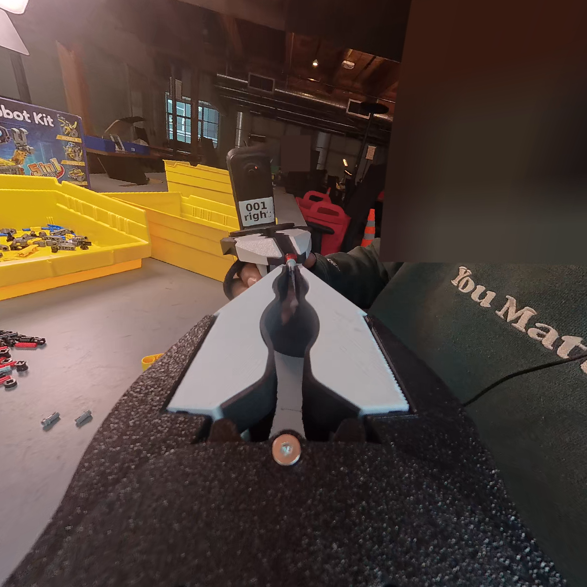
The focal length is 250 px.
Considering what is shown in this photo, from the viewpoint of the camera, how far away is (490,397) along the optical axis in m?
0.151

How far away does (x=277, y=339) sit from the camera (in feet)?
1.048

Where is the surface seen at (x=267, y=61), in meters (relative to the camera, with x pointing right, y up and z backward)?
(-0.468, 4.247, -4.510)

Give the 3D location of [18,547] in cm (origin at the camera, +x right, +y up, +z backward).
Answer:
(-15.0, -13.9, -13.4)

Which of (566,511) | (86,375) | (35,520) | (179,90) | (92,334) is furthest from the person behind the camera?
(179,90)

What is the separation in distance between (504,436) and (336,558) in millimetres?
152

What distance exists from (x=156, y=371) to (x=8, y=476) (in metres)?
0.193

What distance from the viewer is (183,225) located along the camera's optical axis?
0.423 m

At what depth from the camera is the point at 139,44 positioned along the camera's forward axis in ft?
11.750

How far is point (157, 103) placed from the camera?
4.046 meters

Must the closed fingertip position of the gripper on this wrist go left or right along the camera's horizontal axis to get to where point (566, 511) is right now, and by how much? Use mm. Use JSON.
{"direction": "right", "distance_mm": 122}

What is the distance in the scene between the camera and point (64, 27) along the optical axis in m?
0.498

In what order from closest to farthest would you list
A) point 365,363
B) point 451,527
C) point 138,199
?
point 451,527 → point 365,363 → point 138,199

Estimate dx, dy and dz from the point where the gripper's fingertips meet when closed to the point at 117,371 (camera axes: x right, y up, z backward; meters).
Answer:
(-0.177, -0.092, -0.094)

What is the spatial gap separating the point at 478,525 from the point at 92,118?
4826mm

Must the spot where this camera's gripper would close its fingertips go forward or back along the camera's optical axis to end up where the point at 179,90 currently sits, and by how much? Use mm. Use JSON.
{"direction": "forward", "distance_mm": 4121}

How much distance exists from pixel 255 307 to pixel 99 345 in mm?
266

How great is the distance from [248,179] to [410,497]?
28.0cm

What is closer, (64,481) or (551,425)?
(551,425)

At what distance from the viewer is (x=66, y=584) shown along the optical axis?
36 mm

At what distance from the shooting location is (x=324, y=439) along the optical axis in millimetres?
221

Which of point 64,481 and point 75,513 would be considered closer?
point 75,513

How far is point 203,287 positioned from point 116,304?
128 millimetres

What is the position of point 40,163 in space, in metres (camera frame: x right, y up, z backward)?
(-0.516, 0.265, -0.503)

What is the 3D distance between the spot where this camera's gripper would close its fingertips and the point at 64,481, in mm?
206

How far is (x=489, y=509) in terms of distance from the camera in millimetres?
47
